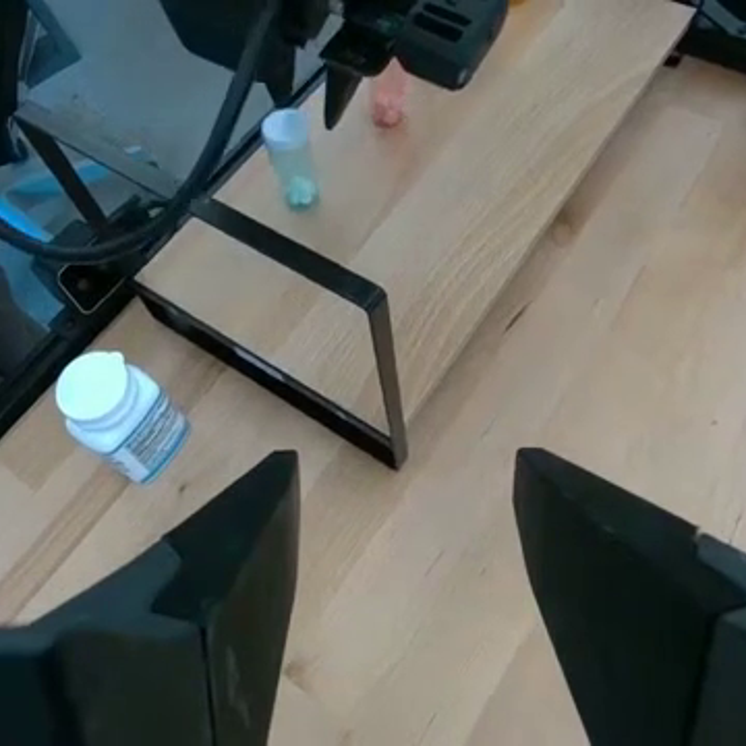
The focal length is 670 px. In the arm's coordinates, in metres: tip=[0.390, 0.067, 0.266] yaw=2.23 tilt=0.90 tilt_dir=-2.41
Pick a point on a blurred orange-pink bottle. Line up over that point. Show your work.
Blurred orange-pink bottle: pixel (390, 98)
Spot straight below the gripper: (423, 671)
Offset right in the picture: about -0.006 m
Offset up in the picture: about 0.345 m
Picture right, in the arm's axes = (cos(yaw), sin(yaw)) = (cos(2.23), sin(2.23)) = (-0.612, 0.790)
Picture up, in the arm's axes = (-sin(yaw), cos(yaw)) = (-0.790, -0.612)
Move = offset right * picture right + offset up * picture up = -0.006 * (-0.612, 0.790) + 0.345 * (-0.790, -0.612) = (-0.269, -0.216) m
Goal = tip + move = (0.390, 0.067) + (-0.269, -0.216) = (0.121, -0.149) m
Distance to move = sqrt((-0.269)^2 + (-0.216)^2) = 0.345 m
Lined up before the move (within 0.02 m)? 0.345 >= 0.02, so no
